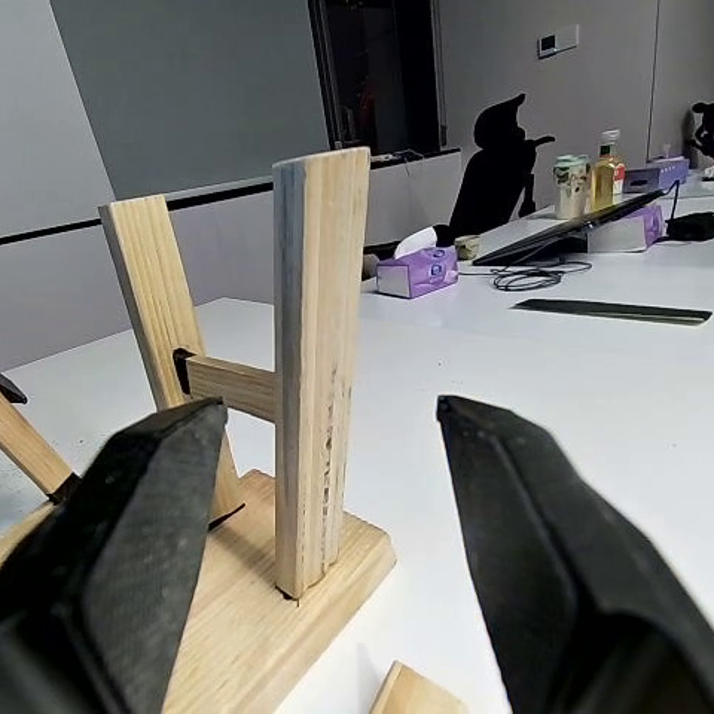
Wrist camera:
1. I'm about to grab the wooden bar at column 320, row 192. How wide is it?
(A) 16 mm
(B) 72 mm
(C) 34 mm
(C)
2. the purple tissue box at column 409, row 275 broader than 100 mm
(A) Yes
(B) No
(B)
3. Give the true size of the purple tissue box at column 409, row 275 along its longest axis.
(A) 215 mm
(B) 461 mm
(C) 147 mm
(D) 315 mm
(C)
4. Distance of the dark monitor at column 536, row 246 from the lens?
(A) 1625 mm
(B) 796 mm
(C) 191 mm
(D) 390 mm
(B)
5. What's the distance to the purple tissue box at column 409, row 275 from the camera position?
(A) 755 mm
(B) 1377 mm
(A)
